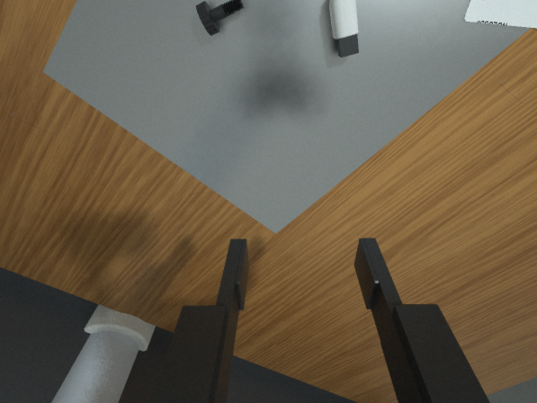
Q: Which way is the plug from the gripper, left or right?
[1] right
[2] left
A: 1
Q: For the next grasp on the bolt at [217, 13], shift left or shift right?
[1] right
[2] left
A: 2
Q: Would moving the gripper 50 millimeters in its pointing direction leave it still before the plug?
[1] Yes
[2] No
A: 1
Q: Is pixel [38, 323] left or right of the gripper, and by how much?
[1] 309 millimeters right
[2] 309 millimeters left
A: 2
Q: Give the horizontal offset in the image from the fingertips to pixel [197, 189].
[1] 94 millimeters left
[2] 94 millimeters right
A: 1
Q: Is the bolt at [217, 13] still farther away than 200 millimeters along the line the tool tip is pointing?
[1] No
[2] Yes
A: 1
